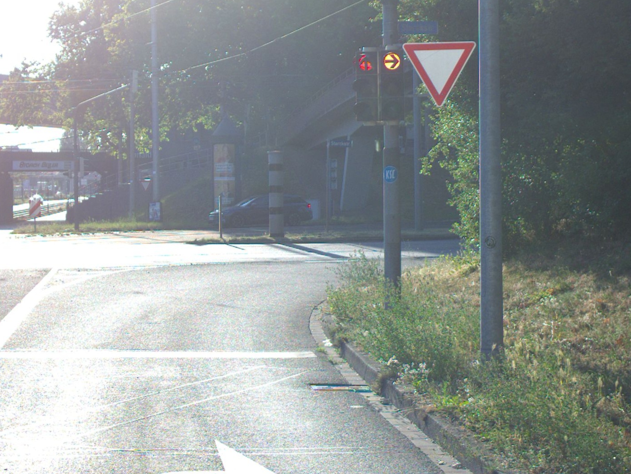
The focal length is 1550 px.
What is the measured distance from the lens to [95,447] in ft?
31.2

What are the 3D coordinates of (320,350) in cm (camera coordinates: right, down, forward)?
(5, 113, 1561)

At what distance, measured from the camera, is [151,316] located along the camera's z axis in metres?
19.4

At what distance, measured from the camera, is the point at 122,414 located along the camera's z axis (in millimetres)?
10859

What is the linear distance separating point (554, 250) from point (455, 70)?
394 cm

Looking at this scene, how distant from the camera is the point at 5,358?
14561 mm

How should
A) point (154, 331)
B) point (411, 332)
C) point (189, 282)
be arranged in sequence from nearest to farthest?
point (411, 332)
point (154, 331)
point (189, 282)

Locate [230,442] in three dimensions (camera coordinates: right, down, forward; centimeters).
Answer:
(-54, 129, 980)

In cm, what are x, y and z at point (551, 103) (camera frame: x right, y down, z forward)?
(299, -167, 1974)

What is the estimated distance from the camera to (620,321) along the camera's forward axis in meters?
14.4

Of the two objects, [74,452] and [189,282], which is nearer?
[74,452]

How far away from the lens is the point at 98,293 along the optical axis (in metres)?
23.6

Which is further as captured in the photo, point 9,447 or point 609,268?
point 609,268

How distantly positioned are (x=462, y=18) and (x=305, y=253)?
1535cm

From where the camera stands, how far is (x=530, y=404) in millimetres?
9932

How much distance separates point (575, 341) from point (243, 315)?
21.8 feet

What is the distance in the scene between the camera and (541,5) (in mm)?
20011

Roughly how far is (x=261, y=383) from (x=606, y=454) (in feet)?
16.8

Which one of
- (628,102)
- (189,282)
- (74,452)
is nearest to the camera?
(74,452)

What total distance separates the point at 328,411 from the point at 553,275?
322 inches

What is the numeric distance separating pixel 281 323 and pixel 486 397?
8.49m

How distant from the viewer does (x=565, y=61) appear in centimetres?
1960

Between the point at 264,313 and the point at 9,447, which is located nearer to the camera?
the point at 9,447
